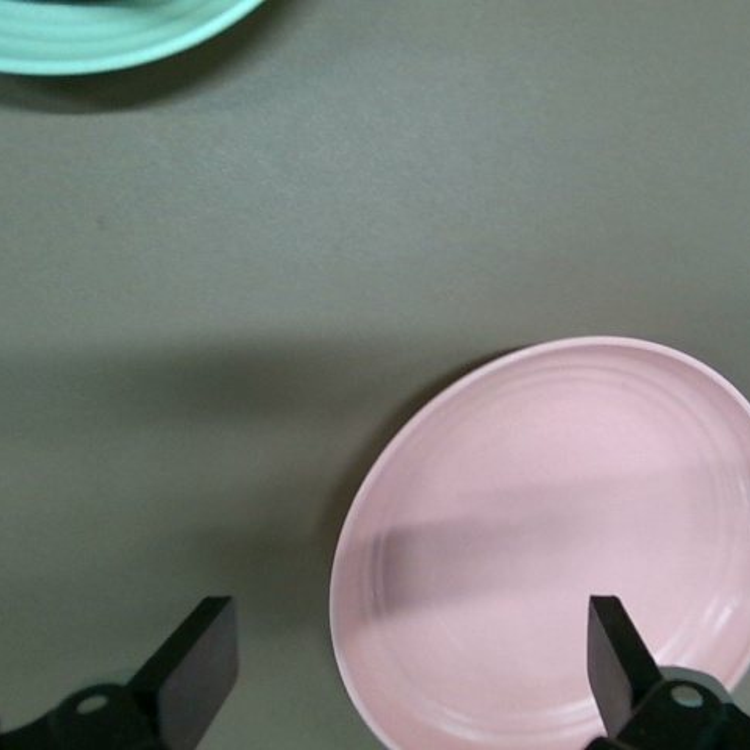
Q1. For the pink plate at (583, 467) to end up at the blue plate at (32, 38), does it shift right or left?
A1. left

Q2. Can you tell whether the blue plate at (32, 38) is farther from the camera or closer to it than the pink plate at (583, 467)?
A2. closer

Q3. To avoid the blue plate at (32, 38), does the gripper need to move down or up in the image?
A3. down

